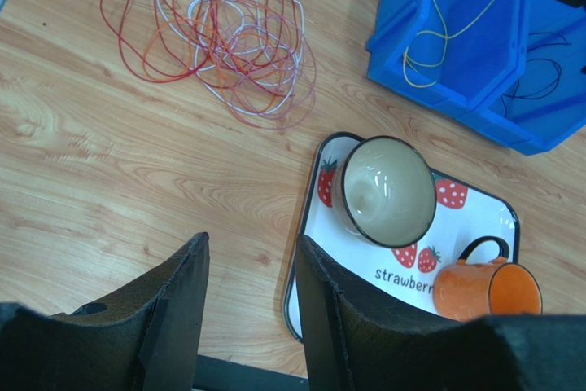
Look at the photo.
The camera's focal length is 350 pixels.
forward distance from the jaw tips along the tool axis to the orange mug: 3.9 inches
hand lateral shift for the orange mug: 10.4 inches to the right
